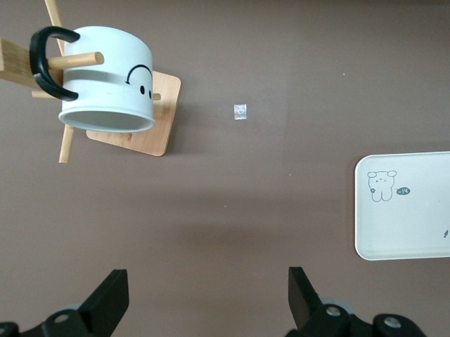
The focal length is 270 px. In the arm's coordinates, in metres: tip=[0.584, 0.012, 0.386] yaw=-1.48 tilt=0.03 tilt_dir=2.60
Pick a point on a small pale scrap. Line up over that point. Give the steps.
Small pale scrap: at (240, 108)
Going straight down, the gripper lands at: (226, 179)
Gap right in the picture ~ 0.030 m
Gap up in the picture ~ 0.143 m
Picture right, in the arm's axes = (cos(yaw), sin(yaw)) = (cos(-1.48), sin(-1.48)) = (0.091, -0.996)
Picture up, in the arm's axes = (-sin(yaw), cos(yaw)) = (0.996, 0.091)
Move = gap right * picture right + gap up * picture up = 0.030 * (0.091, -0.996) + 0.143 * (0.996, 0.091) = (0.145, -0.017) m
Goal = tip + move = (0.584, 0.012) + (0.145, -0.017) = (0.729, -0.005) m
Distance to move = sqrt(0.145**2 + (-0.017)**2) = 0.146 m
Already lined up (within 0.02 m)? 0.146 >= 0.02, so no
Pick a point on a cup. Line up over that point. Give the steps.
Cup: at (107, 97)
Going straight down, the gripper lands at: (226, 179)
Gap right in the picture ~ -0.101 m
Gap up in the picture ~ 0.123 m
Picture right, in the arm's axes = (cos(yaw), sin(yaw)) = (cos(-1.48), sin(-1.48)) = (0.091, -0.996)
Picture up, in the arm's axes = (-sin(yaw), cos(yaw)) = (0.996, 0.091)
Move = gap right * picture right + gap up * picture up = -0.101 * (0.091, -0.996) + 0.123 * (0.996, 0.091) = (0.113, 0.112) m
Goal = tip + move = (0.584, 0.012) + (0.113, 0.112) = (0.697, 0.124) m
Distance to move = sqrt(0.113**2 + 0.112**2) = 0.159 m
Already lined up (within 0.02 m)? 0.159 >= 0.02, so no
